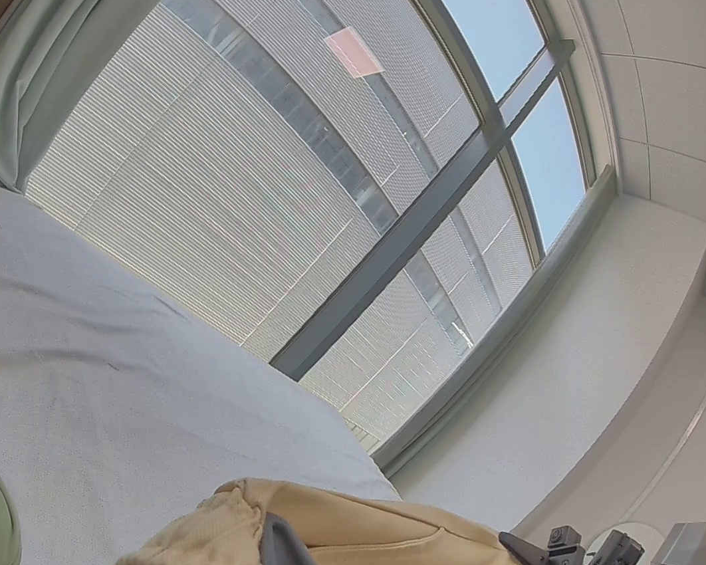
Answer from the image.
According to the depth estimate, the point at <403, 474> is 6.6 ft from the camera.
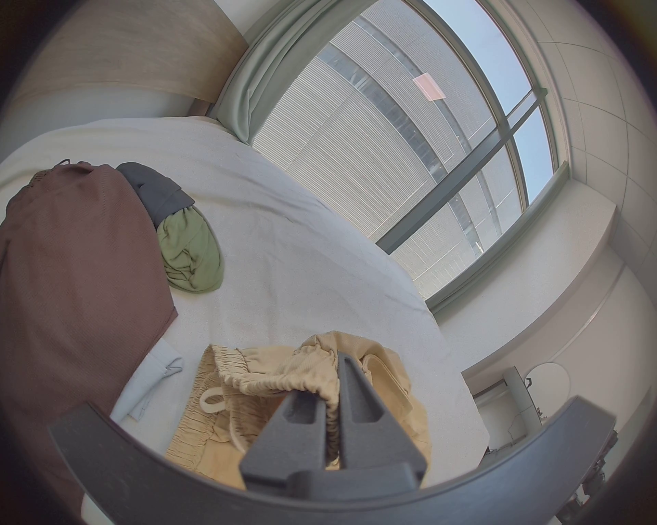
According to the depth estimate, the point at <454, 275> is 5.7 ft from the camera.
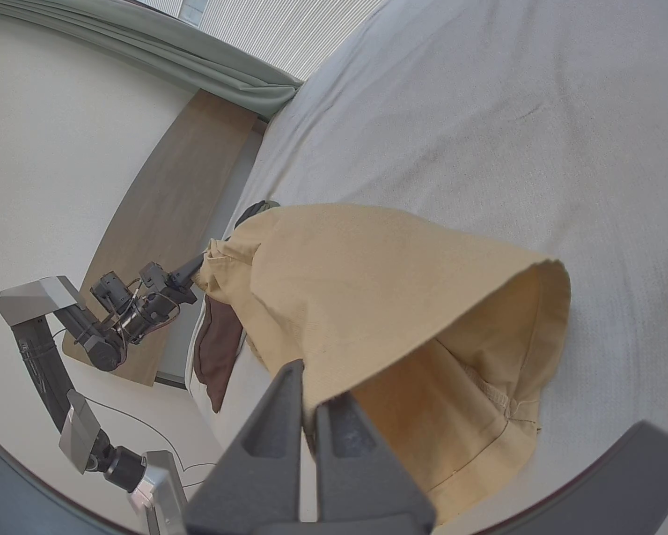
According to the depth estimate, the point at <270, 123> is 3.9 ft from the camera.
